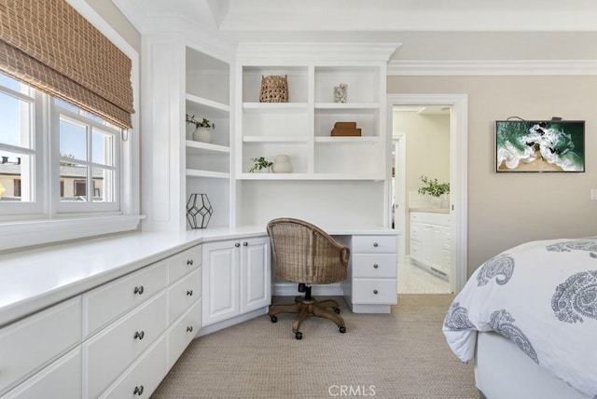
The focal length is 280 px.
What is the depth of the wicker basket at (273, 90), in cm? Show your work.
Edges: (260, 88), (288, 88)
Actual span ≈ 26.7 cm
Span in pixels = 288 − 260 = 28 px
Distance from the camera = focal length × actual span ÷ span in pixels = 280 × 26.7 ÷ 28 = 267.0 cm
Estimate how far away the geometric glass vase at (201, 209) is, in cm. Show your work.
Edges: (199, 192), (199, 229)
Actual span ≈ 33.7 cm
Span in pixels = 229 − 192 = 37 px
Distance from the camera = focal length × actual span ÷ span in pixels = 280 × 33.7 ÷ 37 = 255.0 cm
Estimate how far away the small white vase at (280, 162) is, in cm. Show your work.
Edges: (271, 167), (292, 167)
Actual span ≈ 19.7 cm
Span in pixels = 292 − 271 = 21 px
Distance from the camera = focal length × actual span ÷ span in pixels = 280 × 19.7 ÷ 21 = 262.7 cm
